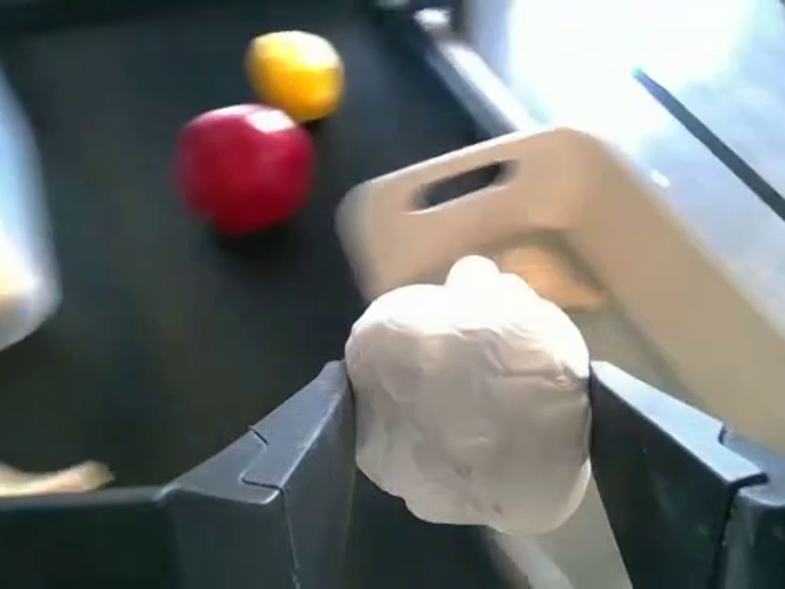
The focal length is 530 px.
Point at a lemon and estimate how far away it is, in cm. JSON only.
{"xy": [295, 66], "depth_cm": 34.1}
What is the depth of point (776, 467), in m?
0.064
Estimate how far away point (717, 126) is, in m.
1.767
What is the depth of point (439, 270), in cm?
30.4
